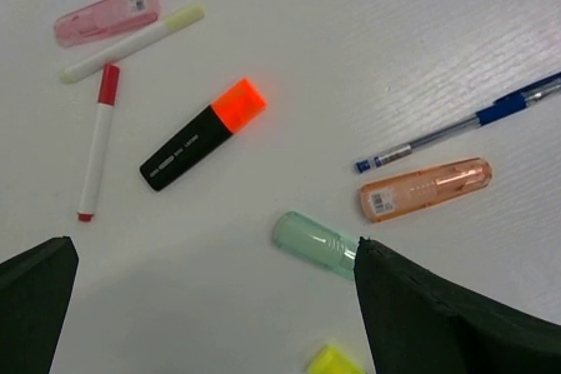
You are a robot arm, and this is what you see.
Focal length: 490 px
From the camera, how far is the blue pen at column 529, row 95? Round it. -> approx. 12 in
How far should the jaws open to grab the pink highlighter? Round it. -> approx. 1 in
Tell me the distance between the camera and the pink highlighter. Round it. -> approx. 14 in
